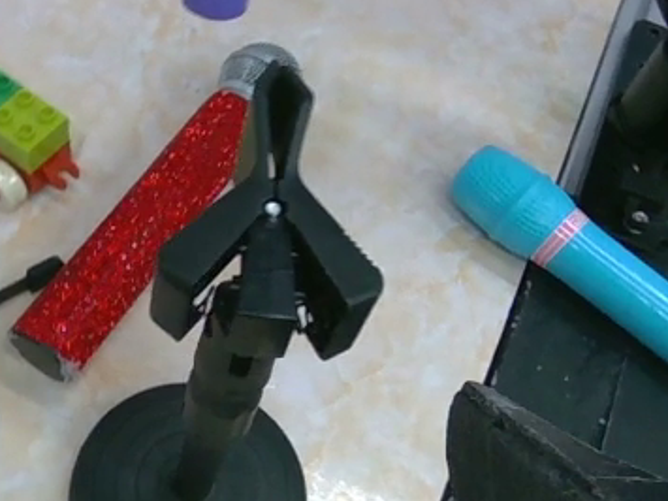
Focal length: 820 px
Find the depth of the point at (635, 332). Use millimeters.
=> 459
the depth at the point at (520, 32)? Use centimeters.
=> 60.3
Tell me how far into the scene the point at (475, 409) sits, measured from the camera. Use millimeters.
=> 135
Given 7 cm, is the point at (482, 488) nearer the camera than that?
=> No.
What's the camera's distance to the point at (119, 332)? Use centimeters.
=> 40.9
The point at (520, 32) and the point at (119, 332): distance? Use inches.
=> 14.3
